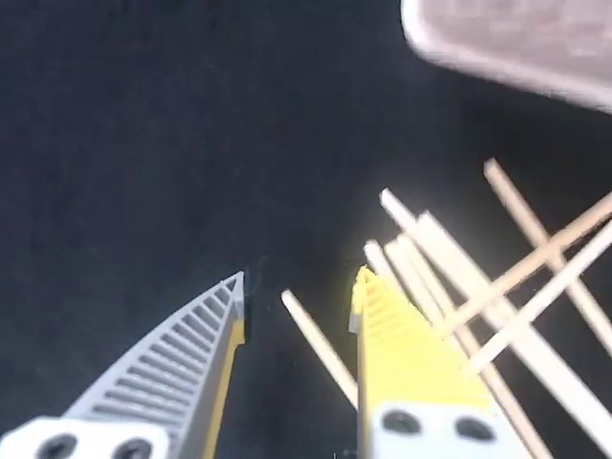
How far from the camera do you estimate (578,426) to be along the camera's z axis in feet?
0.559

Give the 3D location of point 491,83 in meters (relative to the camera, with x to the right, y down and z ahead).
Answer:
(0.079, -0.056, 0.175)

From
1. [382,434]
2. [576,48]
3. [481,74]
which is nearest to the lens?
[382,434]

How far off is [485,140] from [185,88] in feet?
0.390

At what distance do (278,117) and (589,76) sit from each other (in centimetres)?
12.1

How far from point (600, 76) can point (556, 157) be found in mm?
33

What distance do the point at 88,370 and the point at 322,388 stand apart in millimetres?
86

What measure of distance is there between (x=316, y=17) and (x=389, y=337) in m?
0.129

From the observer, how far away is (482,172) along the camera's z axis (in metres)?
0.173

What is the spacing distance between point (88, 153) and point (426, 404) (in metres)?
0.142

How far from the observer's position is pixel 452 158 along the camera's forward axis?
0.564ft

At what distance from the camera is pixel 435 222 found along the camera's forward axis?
170mm

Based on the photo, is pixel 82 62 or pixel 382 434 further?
pixel 82 62

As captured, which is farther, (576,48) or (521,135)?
(521,135)

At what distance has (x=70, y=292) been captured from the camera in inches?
6.24

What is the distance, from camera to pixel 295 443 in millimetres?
161

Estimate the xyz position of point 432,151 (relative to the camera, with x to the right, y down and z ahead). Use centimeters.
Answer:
(5.4, -2.8, 17.2)

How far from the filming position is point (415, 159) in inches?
6.73

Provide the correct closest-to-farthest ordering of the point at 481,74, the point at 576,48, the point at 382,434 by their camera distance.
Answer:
the point at 382,434
the point at 576,48
the point at 481,74

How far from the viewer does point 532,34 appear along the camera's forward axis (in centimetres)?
15.1

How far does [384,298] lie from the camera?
118 mm

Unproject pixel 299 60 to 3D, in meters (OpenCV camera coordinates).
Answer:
(0.002, -0.063, 0.170)
